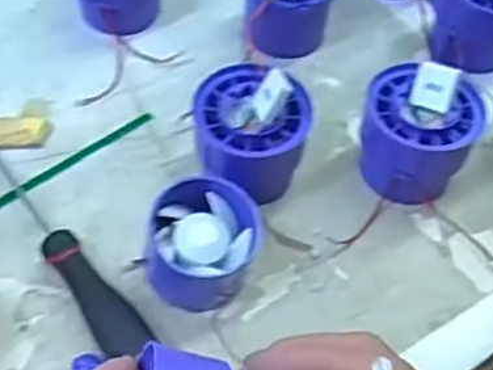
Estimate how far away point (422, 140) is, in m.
0.361
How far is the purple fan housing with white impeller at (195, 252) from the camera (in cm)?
36.0
